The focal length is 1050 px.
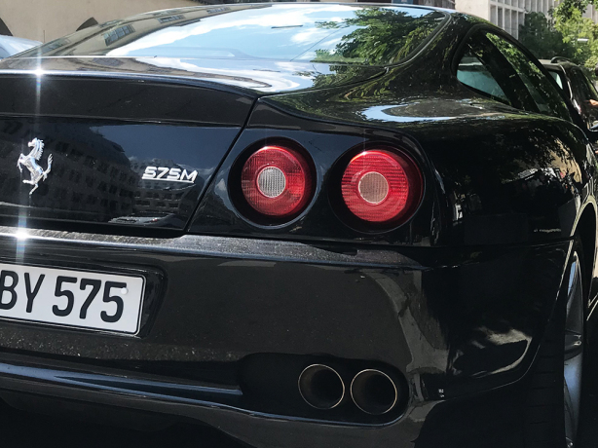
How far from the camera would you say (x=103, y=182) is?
2.53 metres

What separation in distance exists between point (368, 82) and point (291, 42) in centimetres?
56

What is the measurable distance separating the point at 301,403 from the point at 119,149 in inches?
29.3

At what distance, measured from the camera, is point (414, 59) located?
3090mm

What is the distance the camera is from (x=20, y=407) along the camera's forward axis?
2708 millimetres

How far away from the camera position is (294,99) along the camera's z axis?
8.23 ft

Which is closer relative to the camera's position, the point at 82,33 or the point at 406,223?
the point at 406,223

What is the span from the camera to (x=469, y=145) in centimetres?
257

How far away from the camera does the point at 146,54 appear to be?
10.4 ft

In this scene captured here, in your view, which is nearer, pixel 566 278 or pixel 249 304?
pixel 249 304

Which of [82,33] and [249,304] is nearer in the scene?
[249,304]

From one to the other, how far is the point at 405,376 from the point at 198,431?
1.24m

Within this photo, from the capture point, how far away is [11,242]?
102 inches

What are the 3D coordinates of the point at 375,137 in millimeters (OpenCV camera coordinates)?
(176, -199, 2415)

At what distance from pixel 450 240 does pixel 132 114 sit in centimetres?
82

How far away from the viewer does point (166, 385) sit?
8.17 ft

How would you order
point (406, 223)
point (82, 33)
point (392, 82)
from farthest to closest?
point (82, 33) > point (392, 82) > point (406, 223)

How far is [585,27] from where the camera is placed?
215ft

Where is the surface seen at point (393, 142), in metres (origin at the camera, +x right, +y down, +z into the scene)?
(0.22, -0.19, 2.40)

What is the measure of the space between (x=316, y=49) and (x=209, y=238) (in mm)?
987

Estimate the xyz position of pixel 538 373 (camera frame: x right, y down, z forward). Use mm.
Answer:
(616, 383, 2768)

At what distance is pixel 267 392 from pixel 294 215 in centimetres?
41

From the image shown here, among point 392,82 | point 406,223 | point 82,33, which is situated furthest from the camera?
point 82,33
